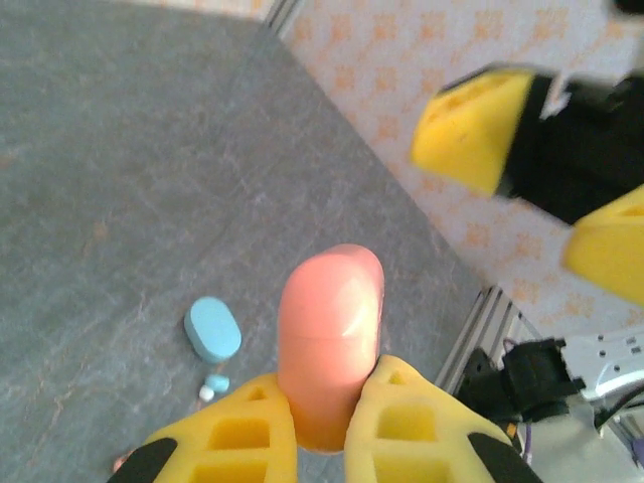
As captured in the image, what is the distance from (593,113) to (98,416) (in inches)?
14.22

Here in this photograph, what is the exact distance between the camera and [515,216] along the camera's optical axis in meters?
0.739

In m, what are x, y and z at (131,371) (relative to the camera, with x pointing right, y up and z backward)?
(-0.152, -0.105, -0.320)

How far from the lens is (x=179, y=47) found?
23.55 inches

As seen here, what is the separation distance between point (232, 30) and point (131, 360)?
2.066 feet

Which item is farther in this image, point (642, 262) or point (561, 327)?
point (561, 327)

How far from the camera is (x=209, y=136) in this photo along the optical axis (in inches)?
20.86

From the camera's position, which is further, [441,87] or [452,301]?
[441,87]

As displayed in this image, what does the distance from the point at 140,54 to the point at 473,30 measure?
539mm

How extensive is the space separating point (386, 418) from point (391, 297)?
1.700 feet

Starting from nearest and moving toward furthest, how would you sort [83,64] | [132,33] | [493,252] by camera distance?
[83,64] < [132,33] < [493,252]

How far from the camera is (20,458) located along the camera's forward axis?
255 mm

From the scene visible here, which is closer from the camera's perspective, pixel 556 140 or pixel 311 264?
pixel 311 264

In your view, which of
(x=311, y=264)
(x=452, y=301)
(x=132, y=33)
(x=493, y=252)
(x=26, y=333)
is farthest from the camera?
(x=493, y=252)

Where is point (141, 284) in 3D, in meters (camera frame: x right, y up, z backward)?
(-0.163, -0.039, -0.365)

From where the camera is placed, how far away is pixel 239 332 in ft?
1.220

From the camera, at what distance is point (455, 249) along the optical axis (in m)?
0.823

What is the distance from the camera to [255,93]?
65.5 centimetres

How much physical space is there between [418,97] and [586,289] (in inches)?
18.59

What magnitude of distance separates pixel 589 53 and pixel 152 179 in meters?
0.659

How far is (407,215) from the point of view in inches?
28.87

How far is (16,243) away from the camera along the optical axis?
1.053 feet

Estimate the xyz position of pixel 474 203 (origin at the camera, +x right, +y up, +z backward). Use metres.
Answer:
(0.308, 0.076, -0.772)
